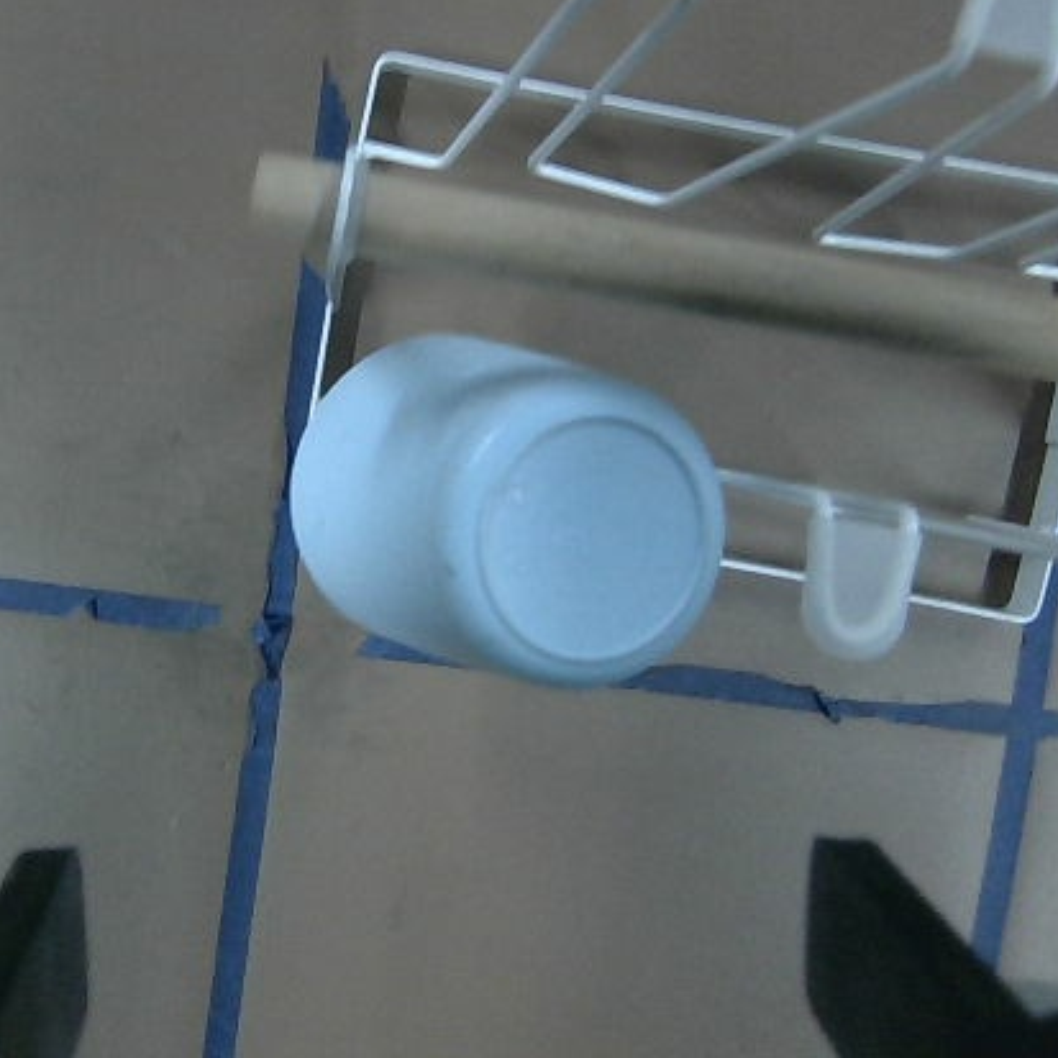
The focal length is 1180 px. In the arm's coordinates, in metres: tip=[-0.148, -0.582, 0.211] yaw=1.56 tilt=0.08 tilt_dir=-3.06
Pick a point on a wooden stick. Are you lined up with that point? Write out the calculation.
Wooden stick: pixel (956, 313)
Spot straight below the gripper: (398, 623)
Gap right in the image ≈ 0.086 m
Gap up in the image ≈ 0.079 m
Image right, in the arm's axes = (cos(yaw), sin(yaw)) = (cos(1.56), sin(1.56)) = (0.011, 1.000)
Image up, in the arm's axes = (-sin(yaw), cos(yaw)) = (-1.000, 0.011)
Move = gap right · image right + gap up · image up = 0.086 · (0.011, 1.000) + 0.079 · (-1.000, 0.011) = (-0.078, 0.087) m
Target = tip + move = (-0.148, -0.582) + (-0.078, 0.087) = (-0.226, -0.495) m
Distance to move = √((-0.078)² + 0.087²) = 0.117 m
Lined up (within 0.02 m)? 0.117 ≥ 0.02, so no
